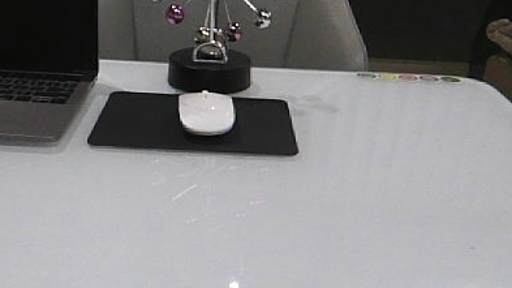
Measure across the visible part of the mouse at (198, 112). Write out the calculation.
Physical size ≈ 5.6 cm
Edges: (179, 112), (233, 112)
Apparent size = 233 - 179 = 54 px
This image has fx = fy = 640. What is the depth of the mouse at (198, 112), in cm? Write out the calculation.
Distance = focal length · physical size / apparent size = 640 · 5.6 / 54 = 66.4 cm
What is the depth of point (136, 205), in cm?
52.3
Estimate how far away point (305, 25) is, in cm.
96.3
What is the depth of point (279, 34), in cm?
98.8
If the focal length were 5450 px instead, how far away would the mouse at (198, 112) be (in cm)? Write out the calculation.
Distance = focal length · physical size / apparent size = 5450 · 5.6 / 54 = 565.2 cm
